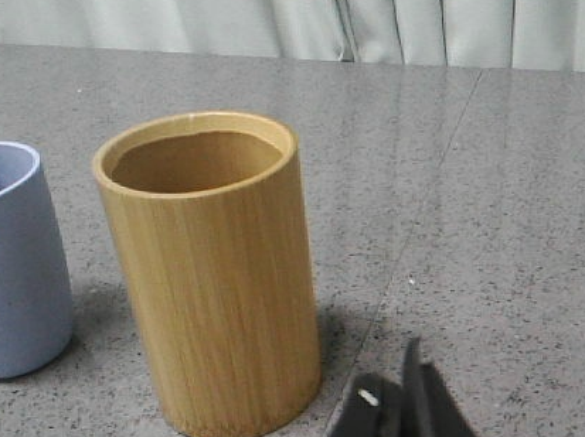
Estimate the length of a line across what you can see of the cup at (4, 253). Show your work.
Physical span ~ 12.1 cm
Edges: (4, 143), (4, 379)
Span in the image = 379 - 143 = 236 px
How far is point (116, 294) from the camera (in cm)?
42.3
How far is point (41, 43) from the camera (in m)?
0.888
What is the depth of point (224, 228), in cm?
26.4
